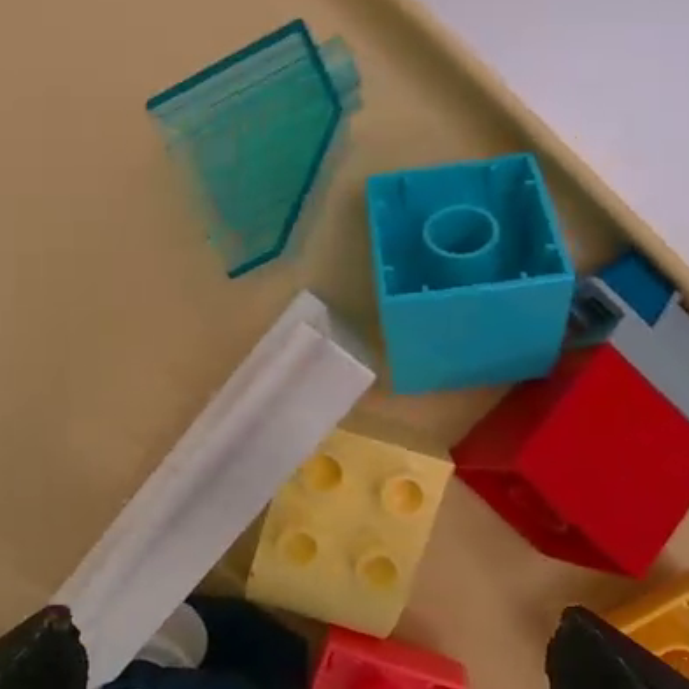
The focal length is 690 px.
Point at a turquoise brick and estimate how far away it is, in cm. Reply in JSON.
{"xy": [467, 269], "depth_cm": 12.0}
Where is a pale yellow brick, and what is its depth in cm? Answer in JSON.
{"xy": [349, 530], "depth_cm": 13.6}
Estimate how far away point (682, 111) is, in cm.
13.3
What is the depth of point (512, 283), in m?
0.112
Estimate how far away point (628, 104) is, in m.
0.134
